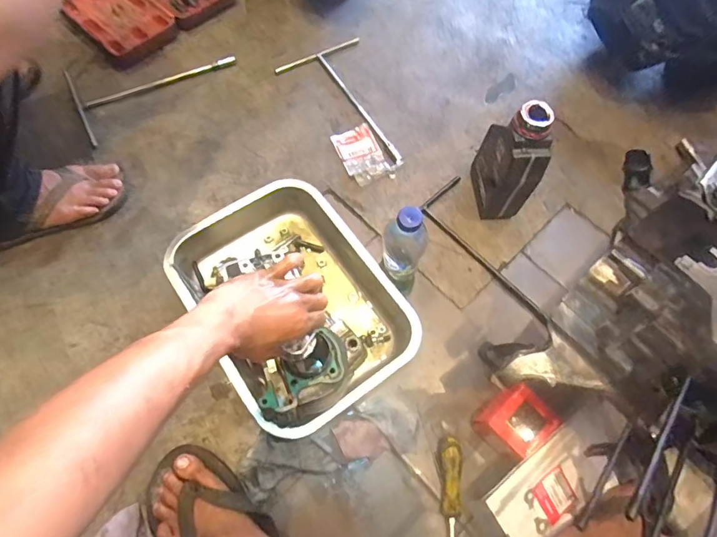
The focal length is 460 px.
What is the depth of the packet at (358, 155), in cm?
89.8
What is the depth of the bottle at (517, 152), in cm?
78.2
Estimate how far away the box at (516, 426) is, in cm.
66.8
